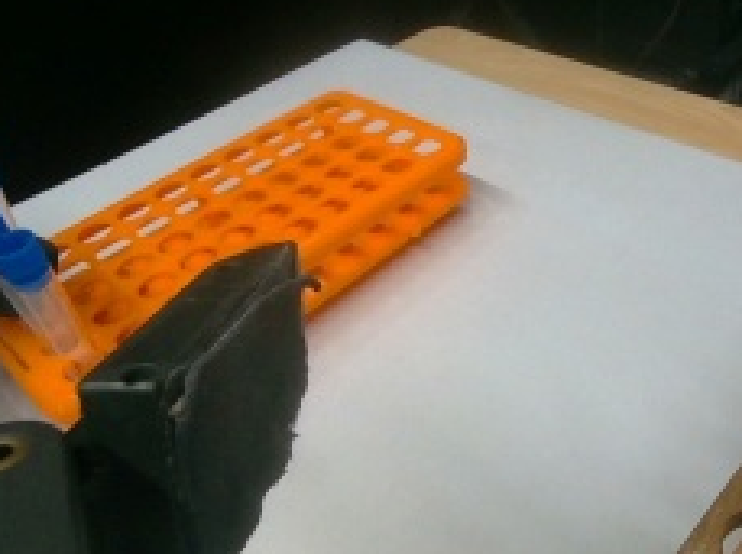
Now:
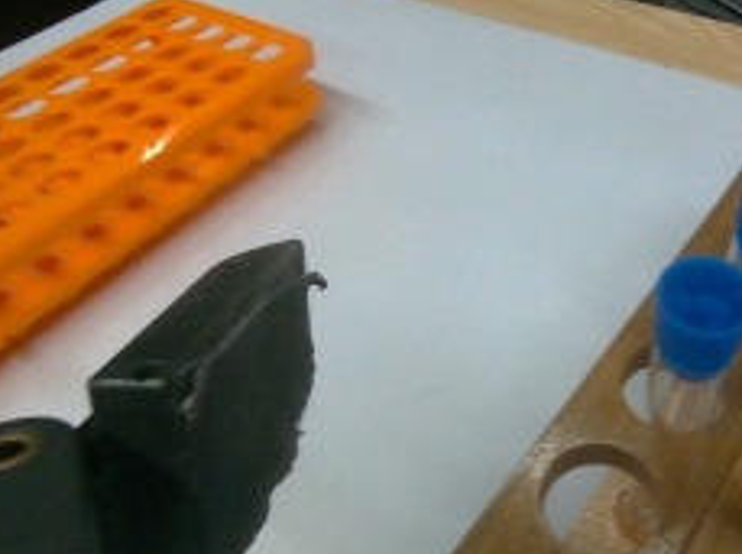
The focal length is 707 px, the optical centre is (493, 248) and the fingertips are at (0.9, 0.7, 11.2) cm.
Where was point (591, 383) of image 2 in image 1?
out of view
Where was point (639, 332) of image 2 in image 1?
out of view
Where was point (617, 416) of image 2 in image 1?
out of view
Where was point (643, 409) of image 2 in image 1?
out of view
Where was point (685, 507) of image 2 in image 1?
out of view
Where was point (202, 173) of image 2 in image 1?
[369, 248]
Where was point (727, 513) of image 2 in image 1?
out of view
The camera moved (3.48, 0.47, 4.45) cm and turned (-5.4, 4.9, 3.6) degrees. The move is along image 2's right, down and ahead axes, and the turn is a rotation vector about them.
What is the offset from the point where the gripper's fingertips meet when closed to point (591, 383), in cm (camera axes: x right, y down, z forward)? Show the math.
Same point in image 1: out of view, so can't triangulate
Estimated depth ~ 15.2 cm
Right of the camera = (x - centre x) * depth / focal length = (591 - 493) * 15.2 / 707 = 2.1 cm
Down from the camera = (y - centre y) * depth / focal length = (383 - 248) * 15.2 / 707 = 2.9 cm
From the fingertips = (right, down, depth) - fingertips = (2.1, 2.9, 15.2) - (0.9, 0.7, 11.2) = (1.2, 2.2, 4.0) cm
If I closed now, would that point be between the fingertips? no
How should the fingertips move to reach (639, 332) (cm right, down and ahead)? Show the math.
Same point in image 1: out of view, so can't triangulate
Estimated depth ~ 16.2 cm
Right of the camera = (x - centre x) * depth / focal length = (639 - 493) * 16.2 / 707 = 3.3 cm
Down from the camera = (y - centre y) * depth / focal length = (332 - 248) * 16.2 / 707 = 1.9 cm
From the fingertips = (right, down, depth) - fingertips = (3.3, 1.9, 16.2) - (0.9, 0.7, 11.2) = (2.4, 1.2, 5.0) cm
If I closed now, would that point be between the fingertips? no
